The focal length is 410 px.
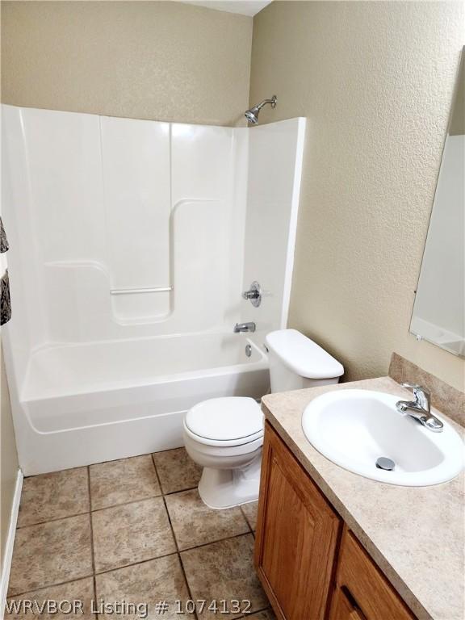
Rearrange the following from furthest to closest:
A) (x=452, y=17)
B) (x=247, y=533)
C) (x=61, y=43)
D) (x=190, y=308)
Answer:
(x=190, y=308)
(x=61, y=43)
(x=247, y=533)
(x=452, y=17)

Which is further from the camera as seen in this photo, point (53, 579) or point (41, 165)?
point (41, 165)

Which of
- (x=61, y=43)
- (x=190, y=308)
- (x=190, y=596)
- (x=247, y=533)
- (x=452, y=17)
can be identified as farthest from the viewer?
(x=190, y=308)

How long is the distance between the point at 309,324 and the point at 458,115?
44.9 inches

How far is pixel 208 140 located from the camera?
2.68m

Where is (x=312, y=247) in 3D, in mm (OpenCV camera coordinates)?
(396, -308, 2021)

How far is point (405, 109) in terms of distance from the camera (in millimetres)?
1387

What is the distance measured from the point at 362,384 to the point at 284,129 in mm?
1434

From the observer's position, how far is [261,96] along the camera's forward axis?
2.49 meters

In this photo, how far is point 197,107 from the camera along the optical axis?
2.62 m

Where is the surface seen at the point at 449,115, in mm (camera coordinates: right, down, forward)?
(646, -581, 1223)

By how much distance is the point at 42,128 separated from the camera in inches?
92.4

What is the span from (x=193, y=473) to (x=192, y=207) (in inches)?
65.7

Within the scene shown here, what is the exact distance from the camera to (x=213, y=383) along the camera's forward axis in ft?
7.59

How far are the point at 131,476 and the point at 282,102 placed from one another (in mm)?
2158

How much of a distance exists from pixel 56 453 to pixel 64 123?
1.84 m

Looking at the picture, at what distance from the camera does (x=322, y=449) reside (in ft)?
3.58

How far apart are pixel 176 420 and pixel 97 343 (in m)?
0.86

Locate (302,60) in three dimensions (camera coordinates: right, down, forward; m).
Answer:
(0.34, -1.22, 2.00)

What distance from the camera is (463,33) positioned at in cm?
117

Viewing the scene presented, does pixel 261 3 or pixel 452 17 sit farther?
pixel 261 3

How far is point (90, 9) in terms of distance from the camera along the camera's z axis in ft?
7.41

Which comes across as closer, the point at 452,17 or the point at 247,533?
the point at 452,17
